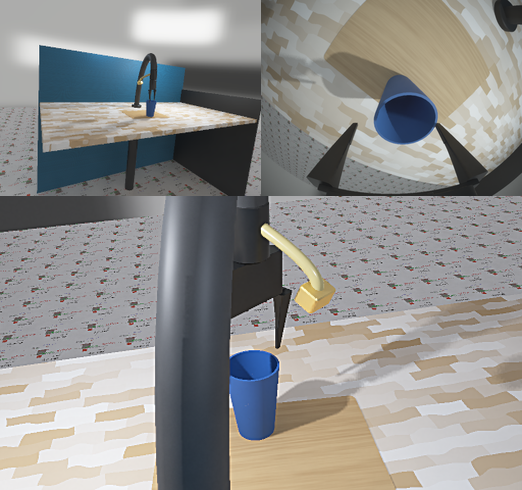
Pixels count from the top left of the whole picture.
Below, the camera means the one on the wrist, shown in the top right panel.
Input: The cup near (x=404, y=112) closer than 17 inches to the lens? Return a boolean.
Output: True
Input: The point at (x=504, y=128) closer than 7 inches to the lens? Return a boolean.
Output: False
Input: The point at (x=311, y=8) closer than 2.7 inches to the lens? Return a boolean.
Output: False
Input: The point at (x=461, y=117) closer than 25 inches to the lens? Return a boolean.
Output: True
